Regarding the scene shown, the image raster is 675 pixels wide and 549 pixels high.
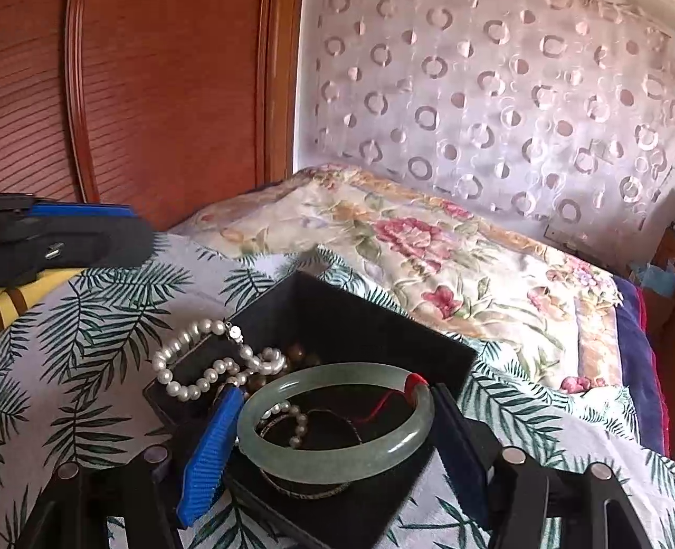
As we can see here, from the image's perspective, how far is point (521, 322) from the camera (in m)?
0.705

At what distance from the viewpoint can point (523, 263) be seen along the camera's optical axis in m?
0.953

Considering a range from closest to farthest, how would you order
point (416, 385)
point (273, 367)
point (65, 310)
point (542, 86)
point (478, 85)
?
point (416, 385)
point (273, 367)
point (65, 310)
point (542, 86)
point (478, 85)

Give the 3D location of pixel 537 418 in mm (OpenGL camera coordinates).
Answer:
(148, -101, -187)

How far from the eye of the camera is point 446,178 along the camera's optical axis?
1.829m

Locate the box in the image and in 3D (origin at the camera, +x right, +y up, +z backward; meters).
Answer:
[352, 322], at (0.010, -0.029, -0.200)

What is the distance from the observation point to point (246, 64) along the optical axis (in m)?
0.950

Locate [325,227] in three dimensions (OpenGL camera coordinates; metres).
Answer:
(-0.037, 0.144, -0.981)

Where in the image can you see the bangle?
[336, 422]

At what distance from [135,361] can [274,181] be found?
1166 mm

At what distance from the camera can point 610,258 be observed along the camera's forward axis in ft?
4.726

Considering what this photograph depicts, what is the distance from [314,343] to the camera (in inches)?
8.58

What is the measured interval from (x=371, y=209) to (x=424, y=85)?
1055 mm

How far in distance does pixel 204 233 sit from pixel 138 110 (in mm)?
419

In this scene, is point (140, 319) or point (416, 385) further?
point (140, 319)

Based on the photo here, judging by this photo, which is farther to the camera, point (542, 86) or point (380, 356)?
point (542, 86)

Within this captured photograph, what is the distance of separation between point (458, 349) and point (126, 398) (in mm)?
222

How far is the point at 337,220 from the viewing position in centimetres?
102.3

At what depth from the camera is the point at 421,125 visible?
5.706ft
